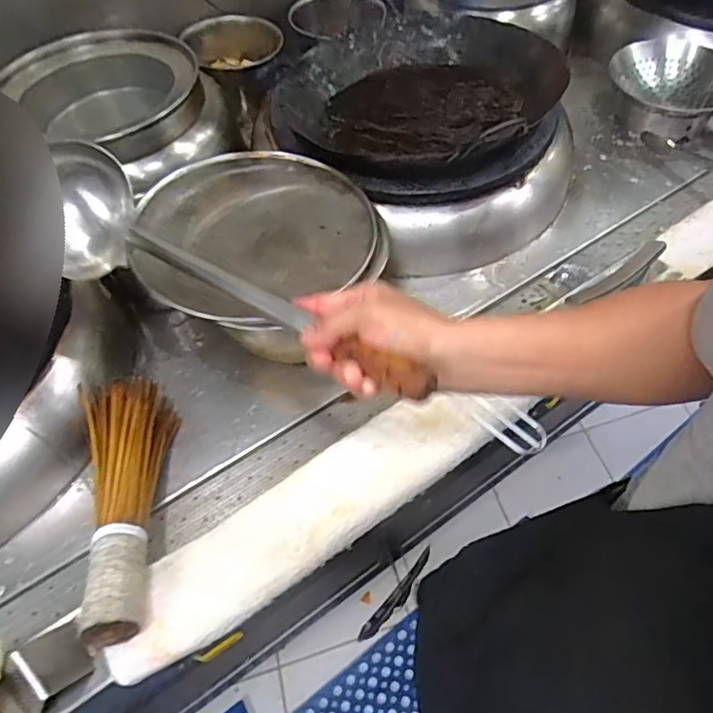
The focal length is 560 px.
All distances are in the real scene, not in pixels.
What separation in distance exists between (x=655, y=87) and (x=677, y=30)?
130 millimetres

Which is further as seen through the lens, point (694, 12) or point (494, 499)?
point (494, 499)

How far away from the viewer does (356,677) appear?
4.029 ft

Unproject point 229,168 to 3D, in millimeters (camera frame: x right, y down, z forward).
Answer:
(-173, -260, 773)

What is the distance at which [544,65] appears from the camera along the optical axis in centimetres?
81.8

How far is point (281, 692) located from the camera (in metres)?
1.223

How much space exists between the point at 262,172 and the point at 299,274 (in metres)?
0.174

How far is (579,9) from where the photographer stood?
107.9cm

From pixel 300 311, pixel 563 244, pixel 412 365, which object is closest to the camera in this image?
pixel 412 365

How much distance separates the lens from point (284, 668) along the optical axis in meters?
1.252

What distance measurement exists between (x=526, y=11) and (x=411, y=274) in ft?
2.112

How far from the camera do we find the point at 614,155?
0.958m

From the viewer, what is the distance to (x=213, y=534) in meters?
0.604

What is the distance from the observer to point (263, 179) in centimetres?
78.2

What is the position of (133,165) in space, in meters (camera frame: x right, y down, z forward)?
(-0.360, -0.312, 0.927)

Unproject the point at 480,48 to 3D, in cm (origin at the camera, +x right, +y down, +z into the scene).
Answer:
(22.4, -55.5, 96.4)

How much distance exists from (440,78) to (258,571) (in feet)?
2.694

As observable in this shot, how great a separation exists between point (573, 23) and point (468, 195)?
2.034ft

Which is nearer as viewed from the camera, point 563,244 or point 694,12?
point 563,244

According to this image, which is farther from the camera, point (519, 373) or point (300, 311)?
point (300, 311)

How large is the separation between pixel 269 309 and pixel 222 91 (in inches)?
28.29

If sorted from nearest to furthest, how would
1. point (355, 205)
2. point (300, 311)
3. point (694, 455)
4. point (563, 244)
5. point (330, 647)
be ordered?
point (694, 455), point (300, 311), point (355, 205), point (563, 244), point (330, 647)

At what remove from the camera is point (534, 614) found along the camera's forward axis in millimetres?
443
